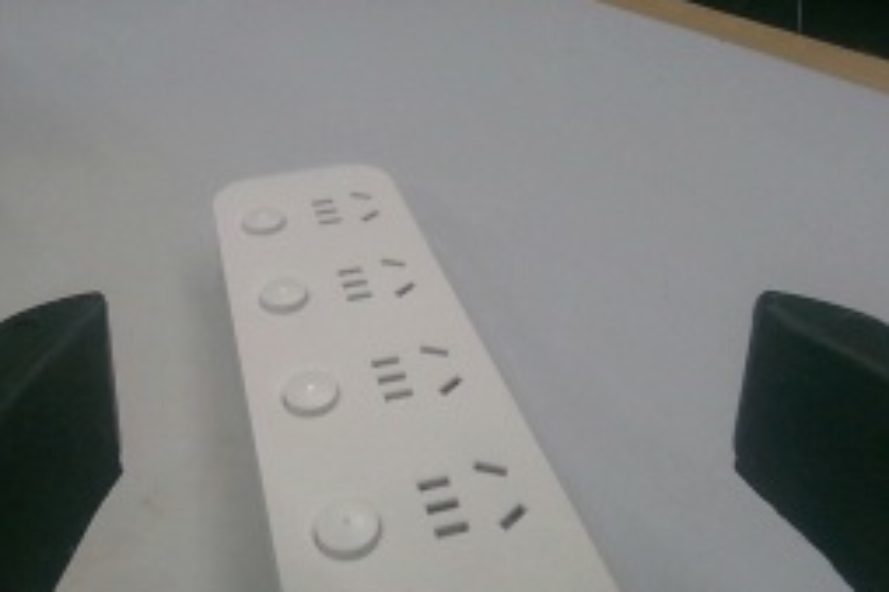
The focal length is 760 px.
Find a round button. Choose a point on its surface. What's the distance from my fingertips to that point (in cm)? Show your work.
Where the fingertips would meet: pixel (405, 324), depth ≈ 11.2 cm
Round button: pixel (348, 523), depth ≈ 16.7 cm
Ahead = object depth − fingertip depth = 16.7 − 11.2 = 5.5 cm
Right of the fingertips ≈ -0.8 cm
Down from the fingertips ≈ 4.7 cm
Straight-line distance = √(ahead² + right² + down²) = √(5.5² + (-0.8)² + 4.7²) = 7.3 cm
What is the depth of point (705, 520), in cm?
20.5
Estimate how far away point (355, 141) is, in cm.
37.9
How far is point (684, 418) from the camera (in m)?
0.233
